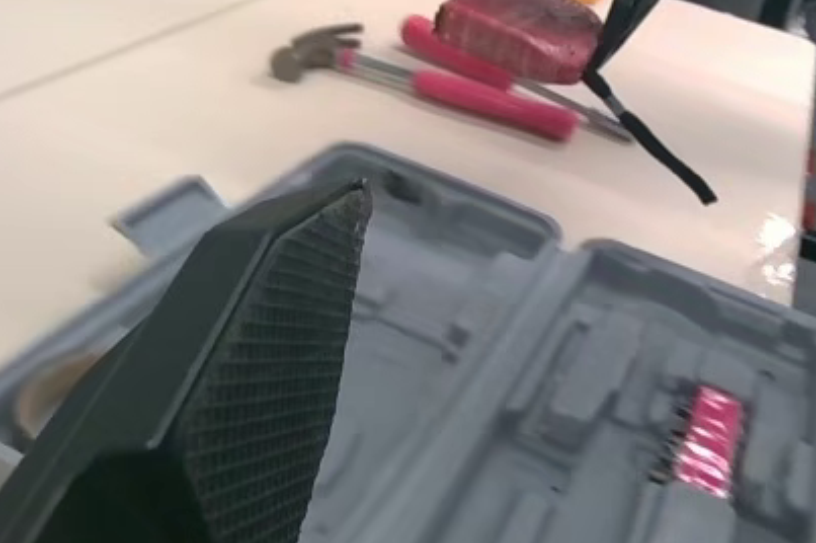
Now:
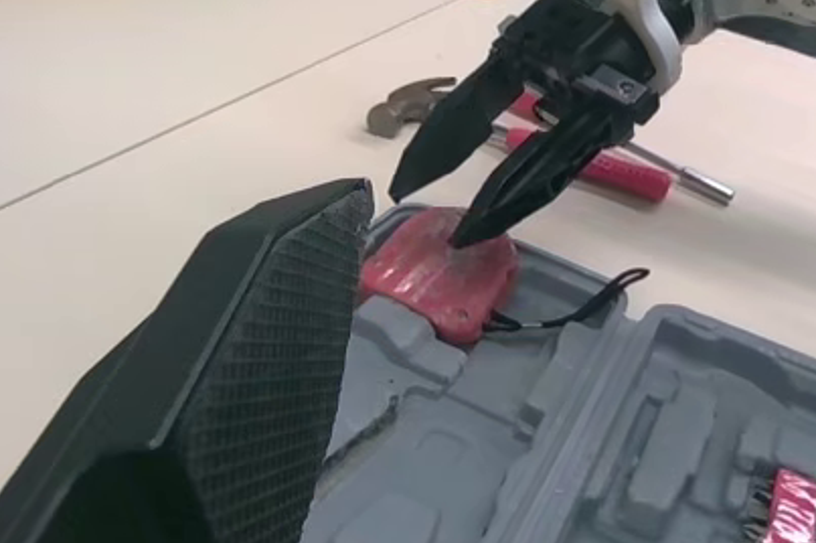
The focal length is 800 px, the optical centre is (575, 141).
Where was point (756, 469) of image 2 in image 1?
[679, 388]
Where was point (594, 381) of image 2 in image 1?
[513, 309]
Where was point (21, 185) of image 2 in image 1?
out of view
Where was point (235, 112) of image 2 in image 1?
[137, 64]
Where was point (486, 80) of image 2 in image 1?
moved
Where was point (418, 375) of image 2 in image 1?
hidden
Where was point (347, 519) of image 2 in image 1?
hidden
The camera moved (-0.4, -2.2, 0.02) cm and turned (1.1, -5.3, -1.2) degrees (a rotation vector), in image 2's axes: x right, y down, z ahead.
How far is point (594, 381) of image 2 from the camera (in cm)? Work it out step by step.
Same point in image 1: (513, 309)
Lens distortion: small
Without the rotation = (513, 309) rotated by (-1.1, 5.3, 1.2) degrees = (583, 324)
Parallax in y = 324 - 381 = -57 px
Pixels from centre = 324 - 141 = 183 px
Depth = (focal length * move down - pixels from centre * move ahead) / parallax = (800 * (-2.2) - 183 * 0.02) / (-57) = (-1760 - 3.66) / (-57) = -1763.66 / (-57) = 30.9 cm
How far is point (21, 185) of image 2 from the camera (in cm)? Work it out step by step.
Same point in image 1: out of view, so can't triangulate
Depth by eye ≈ 36.3 cm
